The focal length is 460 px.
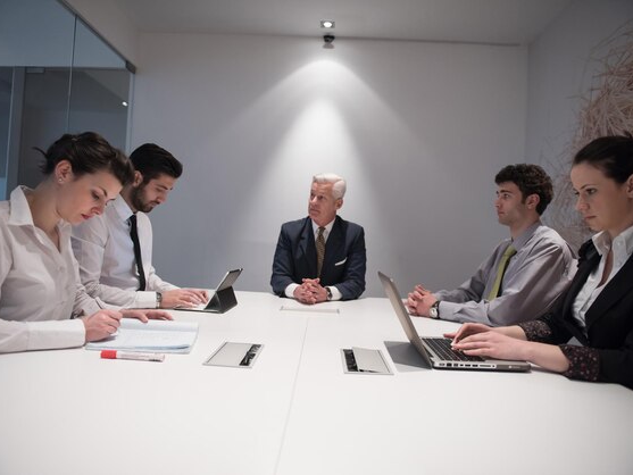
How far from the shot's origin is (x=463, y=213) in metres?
4.56

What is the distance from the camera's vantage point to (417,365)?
1471 mm

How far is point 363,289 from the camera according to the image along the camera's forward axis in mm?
3187

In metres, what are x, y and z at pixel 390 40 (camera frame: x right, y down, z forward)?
(0.73, -1.95, 4.56)

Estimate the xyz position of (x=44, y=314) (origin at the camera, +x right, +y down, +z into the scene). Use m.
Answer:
(-0.97, 0.27, 1.62)

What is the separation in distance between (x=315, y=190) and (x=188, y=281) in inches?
76.7

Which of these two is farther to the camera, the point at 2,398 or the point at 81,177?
the point at 81,177

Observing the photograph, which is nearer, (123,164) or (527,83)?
(123,164)

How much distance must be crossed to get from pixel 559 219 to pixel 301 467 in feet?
11.4

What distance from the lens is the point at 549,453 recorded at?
2.93 ft

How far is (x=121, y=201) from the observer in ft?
8.41

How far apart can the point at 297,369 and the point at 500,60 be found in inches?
168

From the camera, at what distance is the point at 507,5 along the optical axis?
12.5 ft

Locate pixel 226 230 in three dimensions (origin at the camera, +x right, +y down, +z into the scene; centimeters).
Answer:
(-90, -7, 460)

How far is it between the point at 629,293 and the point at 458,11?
129 inches

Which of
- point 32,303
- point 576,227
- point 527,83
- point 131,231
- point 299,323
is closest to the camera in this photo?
point 32,303

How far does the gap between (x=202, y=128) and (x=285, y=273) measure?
2075 millimetres

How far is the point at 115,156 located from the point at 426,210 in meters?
3.40

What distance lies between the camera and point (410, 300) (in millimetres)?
2581

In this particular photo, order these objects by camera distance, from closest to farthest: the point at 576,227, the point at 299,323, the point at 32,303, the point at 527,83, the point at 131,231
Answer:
the point at 32,303
the point at 299,323
the point at 131,231
the point at 576,227
the point at 527,83

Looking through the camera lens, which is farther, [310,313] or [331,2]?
[331,2]

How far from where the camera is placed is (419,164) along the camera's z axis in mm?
4564

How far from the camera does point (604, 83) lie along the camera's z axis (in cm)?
315
